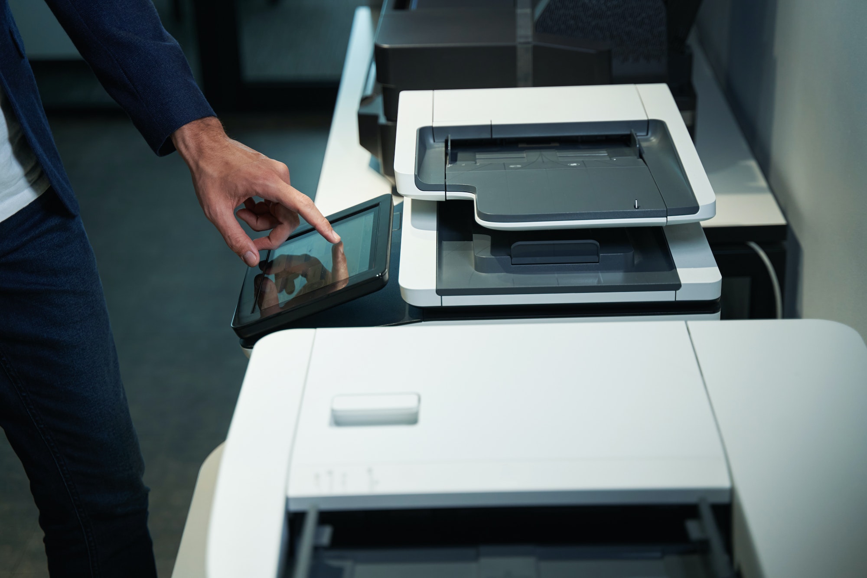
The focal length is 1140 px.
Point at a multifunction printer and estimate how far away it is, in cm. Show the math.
Location: (553, 201)
Edges: (394, 175), (709, 217)
Apparent span = sqrt((709 - 394)^2 + (217 - 175)^2) = 318 px
Actual span: about 44.4 cm
Distance from the camera = focal length * actual span / apparent span = 1140 * 44.4 / 318 = 159.2 cm
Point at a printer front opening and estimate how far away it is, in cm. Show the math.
Location: (517, 541)
Edges: (292, 545), (725, 541)
Apparent span = sqrt((725 - 292)^2 + (545 - 541)^2) = 433 px
Actual span: about 45.6 cm
Distance from the camera = focal length * actual span / apparent span = 1140 * 45.6 / 433 = 120.1 cm
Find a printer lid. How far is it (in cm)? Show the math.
Location: (553, 155)
Edges: (397, 142), (704, 173)
Apparent span = sqrt((704 - 397)^2 + (173 - 142)^2) = 309 px
Actual span: about 45.3 cm
Distance from the camera = focal length * actual span / apparent span = 1140 * 45.3 / 309 = 167.1 cm
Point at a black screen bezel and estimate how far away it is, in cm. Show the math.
Location: (323, 293)
Edges: (245, 338), (391, 220)
Apparent span = sqrt((391 - 245)^2 + (338 - 220)^2) = 188 px
Actual span: about 25.0 cm
Distance from the camera = focal length * actual span / apparent span = 1140 * 25.0 / 188 = 151.6 cm
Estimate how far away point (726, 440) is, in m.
1.201
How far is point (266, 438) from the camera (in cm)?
122.5
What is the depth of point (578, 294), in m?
1.514
